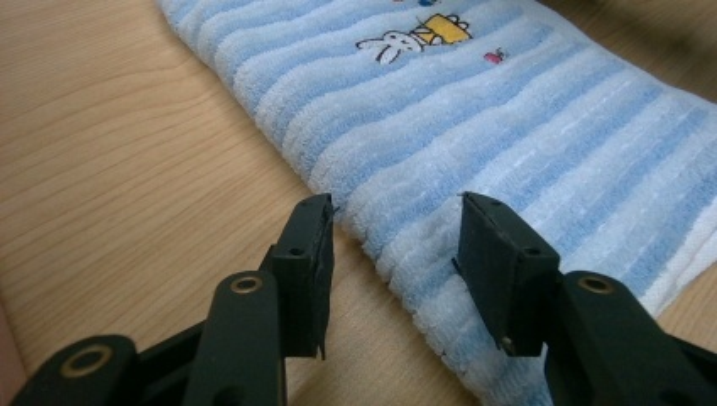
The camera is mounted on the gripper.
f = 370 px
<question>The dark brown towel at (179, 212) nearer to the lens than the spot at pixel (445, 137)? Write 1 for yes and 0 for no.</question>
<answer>I don't see any dark brown towel in this image.</answer>
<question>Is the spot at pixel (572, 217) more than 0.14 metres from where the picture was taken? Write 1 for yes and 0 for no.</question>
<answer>0</answer>
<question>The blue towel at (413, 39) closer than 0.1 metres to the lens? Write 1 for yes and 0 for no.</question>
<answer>0</answer>
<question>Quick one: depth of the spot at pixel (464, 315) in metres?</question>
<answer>About 0.088 metres from the camera.</answer>
